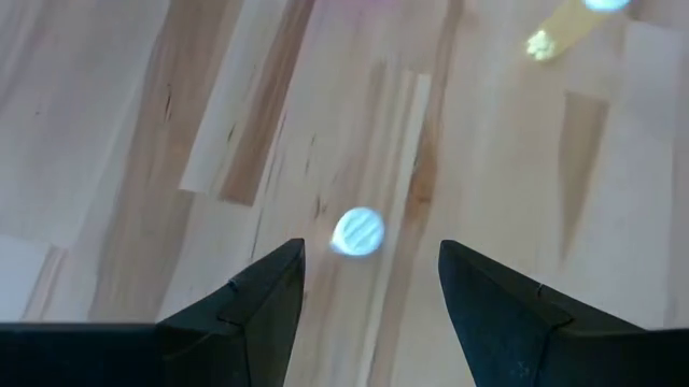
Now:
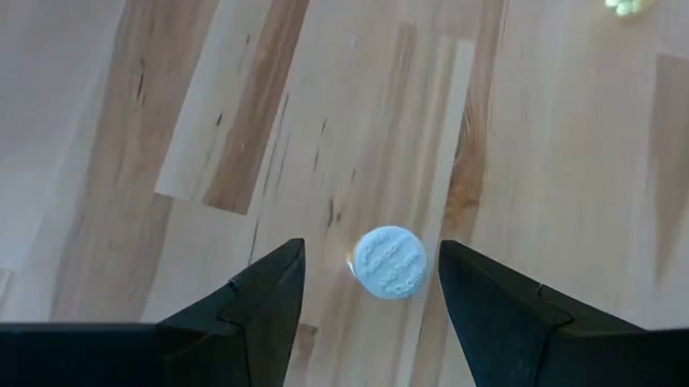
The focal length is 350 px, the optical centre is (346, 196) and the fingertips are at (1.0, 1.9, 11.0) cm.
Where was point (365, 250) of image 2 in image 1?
[345, 224]
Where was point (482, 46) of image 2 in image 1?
[437, 79]
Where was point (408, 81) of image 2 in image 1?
[379, 105]
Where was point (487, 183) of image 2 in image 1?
[438, 183]
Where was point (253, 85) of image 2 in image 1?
[257, 108]
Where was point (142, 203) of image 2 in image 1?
[169, 198]
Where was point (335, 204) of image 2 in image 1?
[321, 200]
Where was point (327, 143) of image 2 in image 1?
[316, 152]
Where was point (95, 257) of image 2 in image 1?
[130, 243]
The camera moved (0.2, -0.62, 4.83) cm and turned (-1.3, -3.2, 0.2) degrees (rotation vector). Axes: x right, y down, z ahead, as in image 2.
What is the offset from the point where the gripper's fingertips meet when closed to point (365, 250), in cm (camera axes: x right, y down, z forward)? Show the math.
In image 1: (345, 224)
Lens distortion: small
Corrected for the turn = (345, 224) rotated by (1.3, 3.2, -0.2) degrees = (365, 216)
Parallax in y = 216 − 250 = -34 px
Pixels from centre = 216 − 196 = 20 px
Depth = (focal length × move down − pixels from centre × move ahead) ÷ parallax = (350 × (-0.62) − 20 × 4.83) ÷ (-34) = (-217 − 96.6) ÷ (-34) = -313.6 ÷ (-34) = 9.2 cm
Right of the camera = (x − centre x) × depth ÷ focal length = (365 − 346) × 9.2 ÷ 350 = 0.5 cm
Down from the camera = (y − centre y) × depth ÷ focal length = (250 − 196) × 9.2 ÷ 350 = 1.4 cm
From the fingertips = (right, down, depth) − fingertips = (0.5, 1.4, 9.2) − (1.0, 1.9, 11.0) = (-0.5, -0.5, -1.8) cm
Would the fingertips close on that exact spot? maybe
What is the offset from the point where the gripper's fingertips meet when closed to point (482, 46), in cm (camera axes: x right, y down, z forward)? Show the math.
In image 1: (437, 79)
Lens distortion: small, but the parallax is too slight for a reliable depth
Estimated depth ≈ 17.8 cm
Right of the camera = (x − centre x) × depth ÷ focal length = (482 − 346) × 17.8 ÷ 350 = 6.9 cm
Down from the camera = (y − centre y) × depth ÷ focal length = (46 − 196) × 17.8 ÷ 350 = -7.6 cm
From the fingertips = (right, down, depth) − fingertips = (6.9, -7.6, 17.8) − (1.0, 1.9, 11.0) = (5.9, -9.5, 6.8) cm
Would the fingertips close on that exact spot? no
